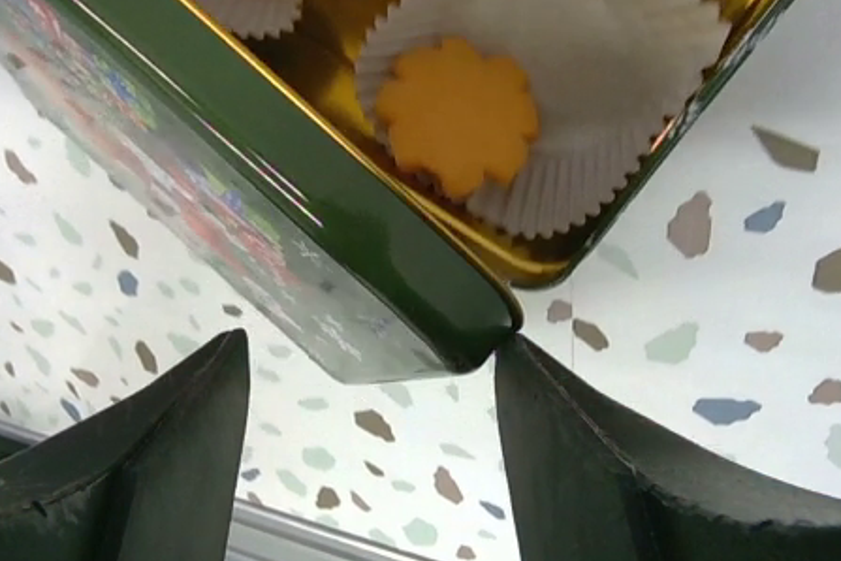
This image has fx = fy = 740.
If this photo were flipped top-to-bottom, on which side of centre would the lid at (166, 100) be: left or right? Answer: left
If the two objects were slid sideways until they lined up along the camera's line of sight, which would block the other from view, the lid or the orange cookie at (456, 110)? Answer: the lid
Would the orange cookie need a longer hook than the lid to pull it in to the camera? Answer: yes
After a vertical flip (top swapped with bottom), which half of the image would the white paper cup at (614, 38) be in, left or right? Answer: right
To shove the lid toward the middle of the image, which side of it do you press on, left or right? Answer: left
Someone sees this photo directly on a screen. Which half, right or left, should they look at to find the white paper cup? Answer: right
